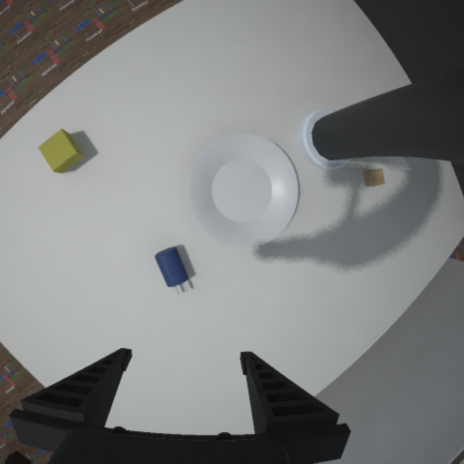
(1) How far is the plug laterally from where the fingertips are?
1) right by 3.1 centimeters
2) left by 3.1 centimeters
Solution: 2
(2) For alignment with the block near (373, 177), is a rightward move of the end effector required?
1) No
2) Yes
Solution: 2
(3) The gripper should point straight at the block near (61, 151). How far must it move in each in-plane direction?
1) right by 16.2 centimeters and down by 14.2 centimeters
2) right by 16.2 centimeters and up by 14.2 centimeters
3) left by 16.2 centimeters and up by 14.2 centimeters
4) left by 16.2 centimeters and down by 14.2 centimeters
Solution: 3
(4) How far apart sideways are the gripper tips and pixel (149, 185), and in what direction?
1) right by 6.2 centimeters
2) left by 6.2 centimeters
Solution: 2
